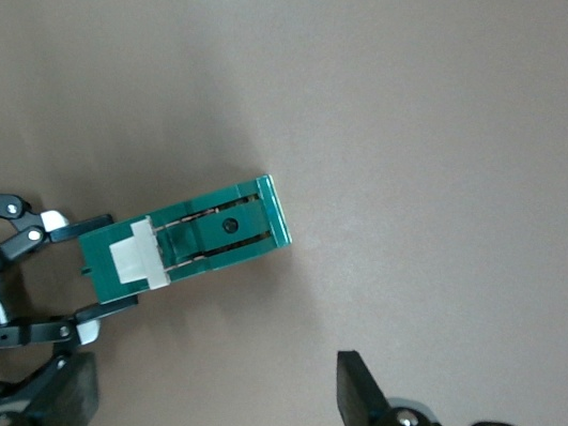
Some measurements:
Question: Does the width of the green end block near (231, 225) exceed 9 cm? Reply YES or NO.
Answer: NO.

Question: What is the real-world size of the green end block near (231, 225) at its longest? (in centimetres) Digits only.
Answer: 12.3

